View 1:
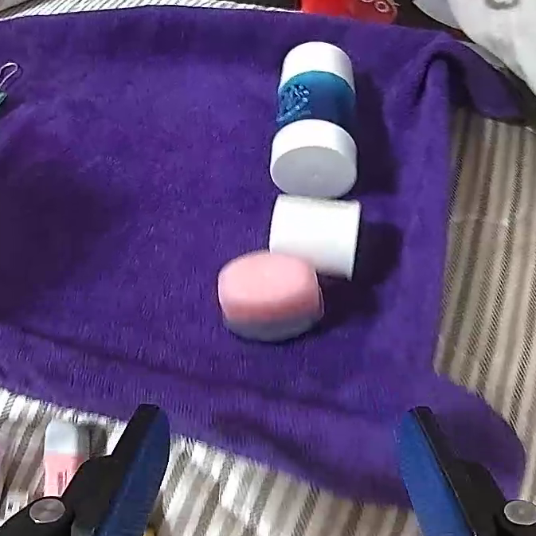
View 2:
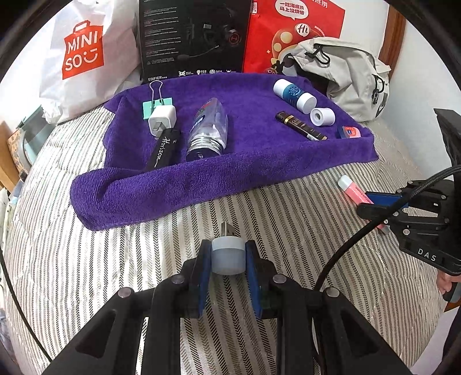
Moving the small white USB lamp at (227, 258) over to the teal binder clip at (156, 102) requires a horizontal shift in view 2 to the left.
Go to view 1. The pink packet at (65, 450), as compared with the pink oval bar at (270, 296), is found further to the left in the image.
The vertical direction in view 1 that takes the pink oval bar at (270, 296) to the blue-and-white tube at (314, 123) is up.
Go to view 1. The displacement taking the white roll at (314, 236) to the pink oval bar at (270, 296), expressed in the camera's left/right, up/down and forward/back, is 0.6 in left, 0.8 in down and 0.8 in back.
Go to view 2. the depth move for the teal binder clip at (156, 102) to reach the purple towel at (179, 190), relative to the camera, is closer
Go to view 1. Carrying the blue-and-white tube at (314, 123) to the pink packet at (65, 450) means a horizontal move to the left in the frame.
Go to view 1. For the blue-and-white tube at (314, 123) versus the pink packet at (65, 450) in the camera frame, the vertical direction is up.
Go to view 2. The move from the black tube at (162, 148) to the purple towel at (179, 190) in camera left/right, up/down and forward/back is 1.0 in right, 1.6 in down and 1.1 in back.
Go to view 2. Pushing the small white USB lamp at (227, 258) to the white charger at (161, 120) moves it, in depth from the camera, farther
